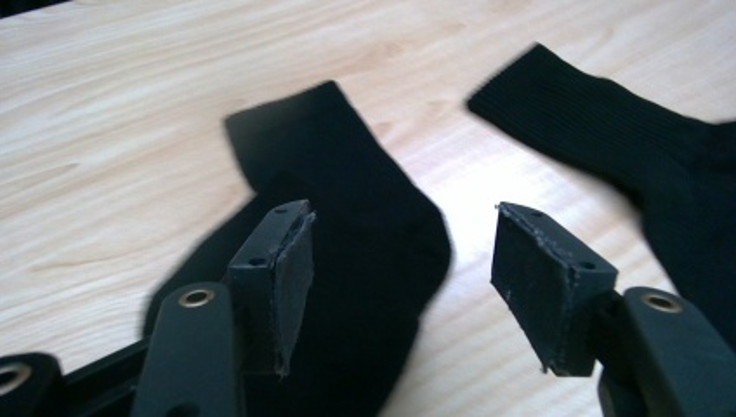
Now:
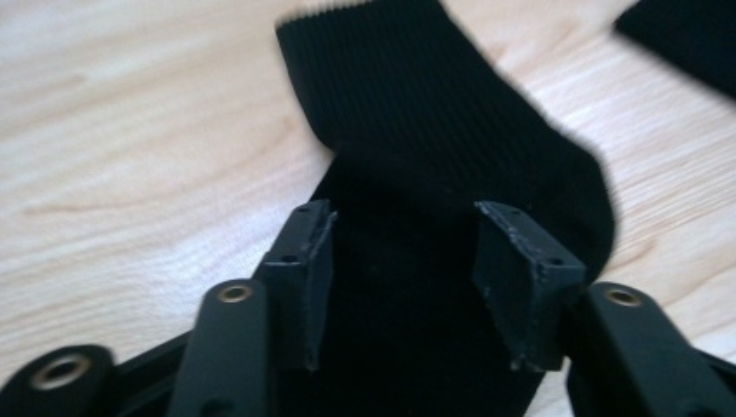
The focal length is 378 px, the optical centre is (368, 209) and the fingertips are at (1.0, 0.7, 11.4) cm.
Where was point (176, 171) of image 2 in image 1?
[149, 229]
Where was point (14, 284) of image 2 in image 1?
[25, 323]
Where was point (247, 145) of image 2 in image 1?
[203, 207]
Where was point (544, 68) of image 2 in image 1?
[418, 137]
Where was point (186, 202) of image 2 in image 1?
[158, 252]
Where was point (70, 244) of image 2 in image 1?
[69, 289]
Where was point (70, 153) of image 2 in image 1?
[66, 223]
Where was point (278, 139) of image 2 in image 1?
[227, 201]
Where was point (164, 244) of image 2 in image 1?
[142, 283]
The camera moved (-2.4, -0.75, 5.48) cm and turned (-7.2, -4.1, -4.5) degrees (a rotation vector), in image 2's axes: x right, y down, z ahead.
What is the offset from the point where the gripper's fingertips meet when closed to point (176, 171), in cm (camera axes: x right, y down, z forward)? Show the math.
Match in image 1: (149, 229)
Lens distortion: small
Without the rotation = (149, 229) rotated by (7.2, 4.1, 4.5) degrees = (184, 166)
Parallax in x = 184 - 176 = 8 px, too small to triangulate
Depth ≈ 13.7 cm
Right of the camera = (x - centre x) * depth / focal length = (176 - 368) * 13.7 / 378 = -7.0 cm
Down from the camera = (y - centre y) * depth / focal length = (171 - 209) * 13.7 / 378 = -1.4 cm
From the fingertips = (right, down, depth) - fingertips = (-7.0, -1.4, 13.7) - (1.0, 0.7, 11.4) = (-8.0, -2.1, 2.3) cm
Between the fingers? no
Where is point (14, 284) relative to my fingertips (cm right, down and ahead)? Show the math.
Match in image 1: (25, 323)
Lens distortion: small
Without the rotation = (25, 323) rotated by (7.2, 4.1, 4.5) degrees = (73, 244)
Parallax in x = 73 - 14 = 59 px
Pixels from centre = 73 - 368 = -295 px
Depth = (focal length * move right - pixels from centre * move ahead) / parallax = (378 * (-2.4) - (-295) * 5.48) / 59 = (-907.2 - (-1616.6)) / 59 = 709.4 / 59 = 12.0 cm
Right of the camera = (x - centre x) * depth / focal length = (14 - 368) * 12.0 / 378 = -11.2 cm
Down from the camera = (y - centre y) * depth / focal length = (284 - 209) * 12.0 / 378 = 2.4 cm
From the fingertips = (right, down, depth) - fingertips = (-11.2, 2.4, 12.0) - (1.0, 0.7, 11.4) = (-12.2, 1.7, 0.6) cm
Between the fingers? no
